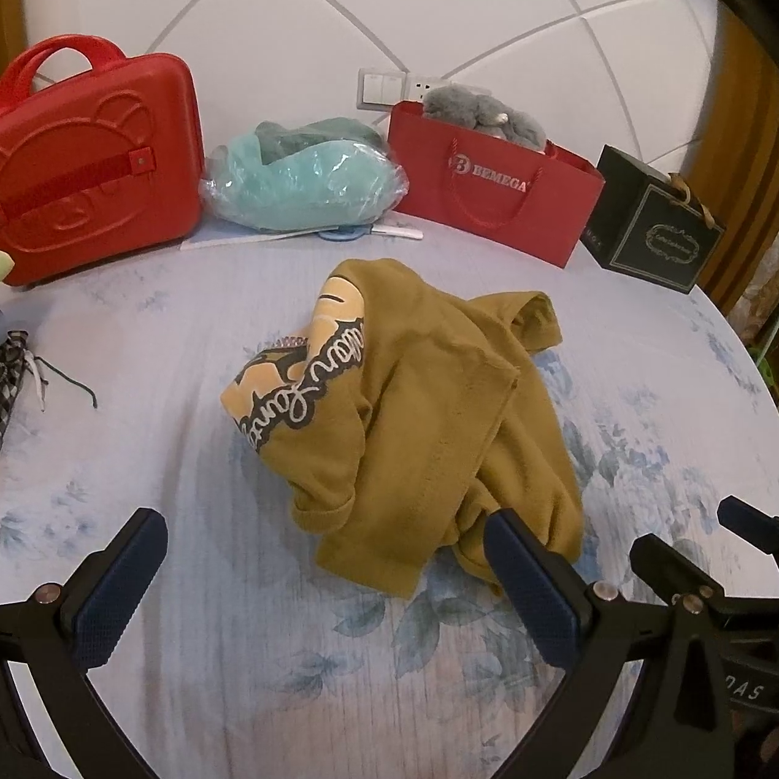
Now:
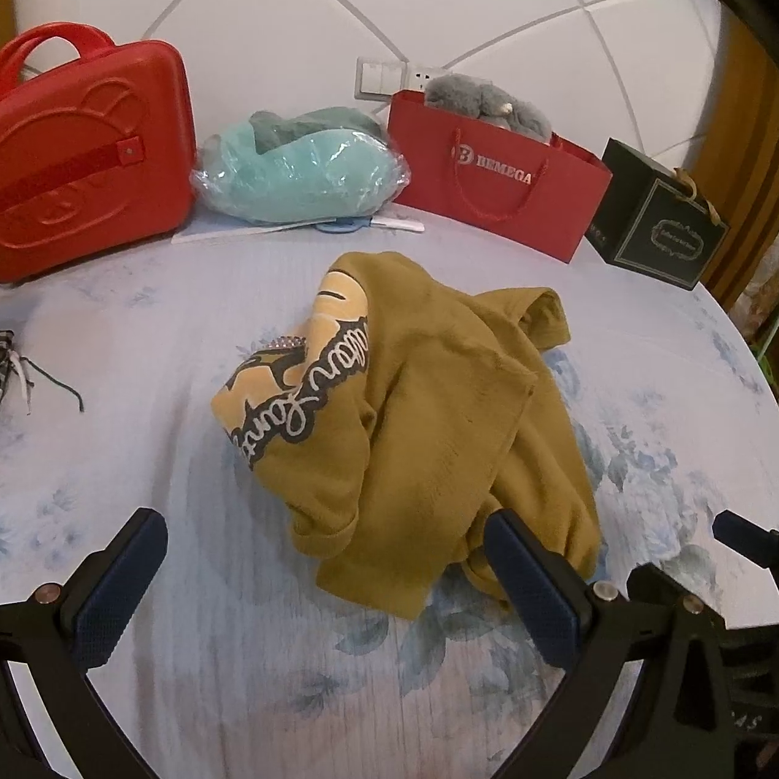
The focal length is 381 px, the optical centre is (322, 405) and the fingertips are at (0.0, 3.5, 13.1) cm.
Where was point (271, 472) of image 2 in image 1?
[275, 454]
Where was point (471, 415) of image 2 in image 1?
[459, 407]
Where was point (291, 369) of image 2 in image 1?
[294, 366]
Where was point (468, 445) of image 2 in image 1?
[456, 435]
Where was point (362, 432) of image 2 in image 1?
[358, 422]
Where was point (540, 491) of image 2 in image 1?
[523, 476]
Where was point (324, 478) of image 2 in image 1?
[323, 460]
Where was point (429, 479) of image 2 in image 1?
[420, 465]
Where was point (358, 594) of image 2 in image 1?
[356, 573]
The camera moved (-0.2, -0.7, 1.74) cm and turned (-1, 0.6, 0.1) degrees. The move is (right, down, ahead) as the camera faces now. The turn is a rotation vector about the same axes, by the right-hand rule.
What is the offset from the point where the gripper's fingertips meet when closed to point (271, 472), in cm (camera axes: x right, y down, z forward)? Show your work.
Same point in image 1: (275, 454)
Lens distortion: small
Without the rotation = (275, 454) rotated by (1, -0.6, -0.1) degrees = (271, 447)
Shift in y = 447 − 472 = -25 px
Pixels from centre = 447 − 405 = 42 px
Depth = (focal length × move down − pixels from centre × move ahead) / shift = (381 × (-0.7) − 42 × 1.74) / (-25) = (-266.7 − 73.08) / (-25) = -339.78 / (-25) = 13.6 cm
Right of the camera = (x − centre x) × depth / focal length = (271 − 322) × 13.6 / 381 = -1.8 cm
Down from the camera = (y − centre y) × depth / focal length = (472 − 405) × 13.6 / 381 = 2.4 cm
From the fingertips = (right, down, depth) − fingertips = (-1.8, 2.4, 13.6) − (0.0, 3.5, 13.1) = (-1.8, -1.1, 0.5) cm
Is that point where the fingertips would close? maybe
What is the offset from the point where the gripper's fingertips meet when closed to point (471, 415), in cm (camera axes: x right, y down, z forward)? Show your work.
Same point in image 1: (459, 407)
Lens distortion: too large to triangulate
Depth by eye ≈ 16.4 cm
Right of the camera ≈ 6.8 cm
Down from the camera ≈ 0.5 cm
From the fingertips = (right, down, depth) − fingertips = (6.8, 0.5, 16.4) − (0.0, 3.5, 13.1) = (6.8, -3.0, 3.3) cm
Is that point where the fingertips would close? no
